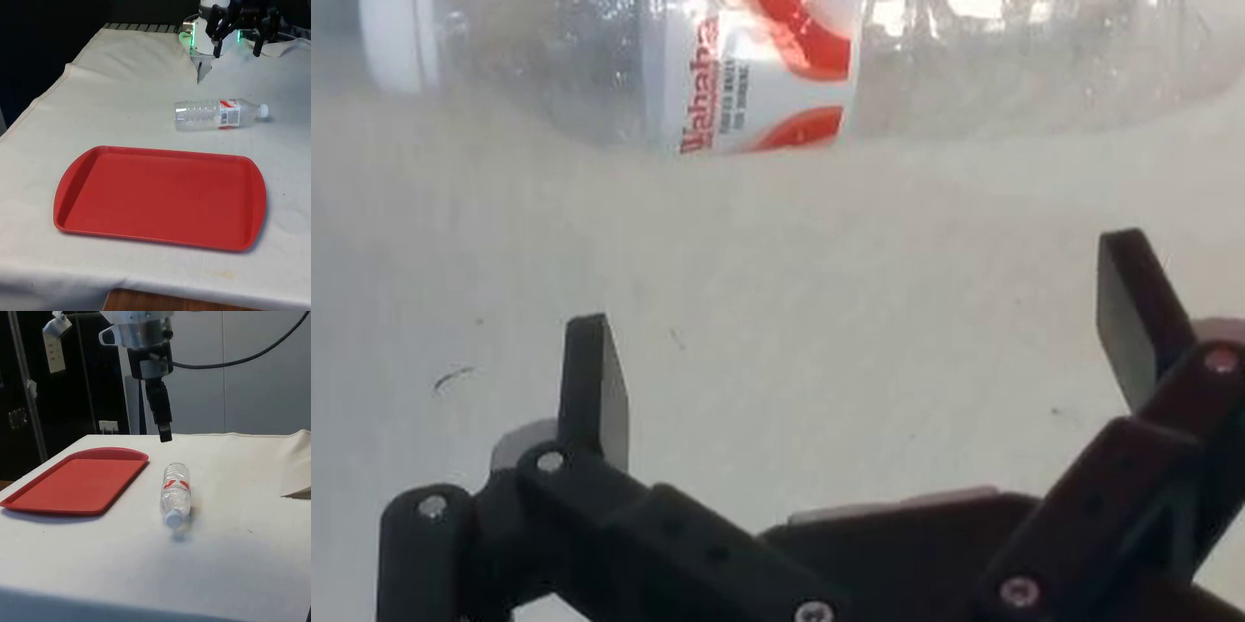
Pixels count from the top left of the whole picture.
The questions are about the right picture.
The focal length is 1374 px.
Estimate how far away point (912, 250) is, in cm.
46.2
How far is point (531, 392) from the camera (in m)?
0.48
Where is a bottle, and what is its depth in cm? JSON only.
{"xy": [842, 30], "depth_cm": 33.6}
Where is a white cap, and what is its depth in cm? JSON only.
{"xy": [402, 24], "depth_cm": 33.9}
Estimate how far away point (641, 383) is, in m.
0.48
